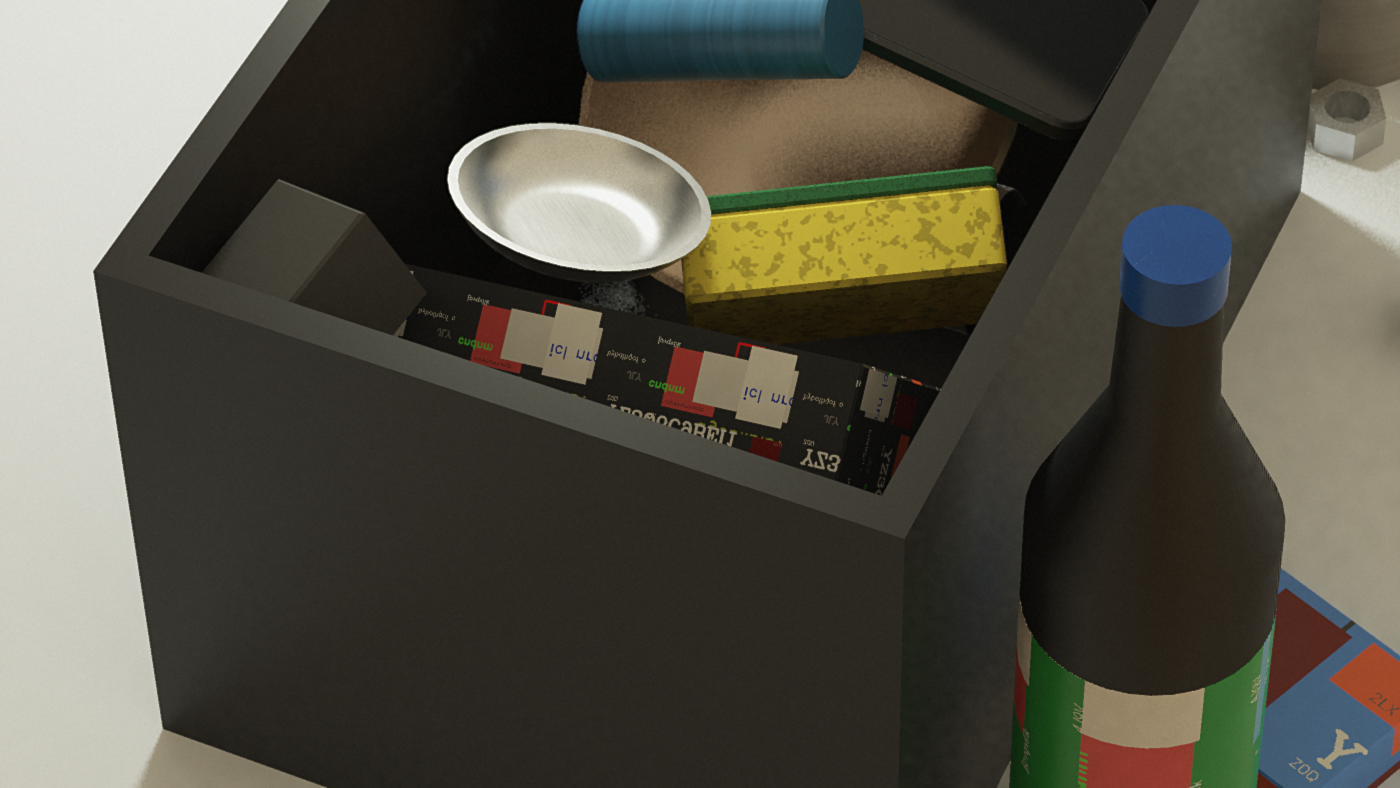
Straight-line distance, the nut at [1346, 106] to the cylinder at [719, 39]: 0.31 m.
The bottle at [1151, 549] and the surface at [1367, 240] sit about 0.39 m from each other.
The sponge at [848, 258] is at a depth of 1.58 m.
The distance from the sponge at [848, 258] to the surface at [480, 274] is 0.22 m.
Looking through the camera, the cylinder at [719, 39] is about 1.62 m away.
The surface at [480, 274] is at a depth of 1.77 m.
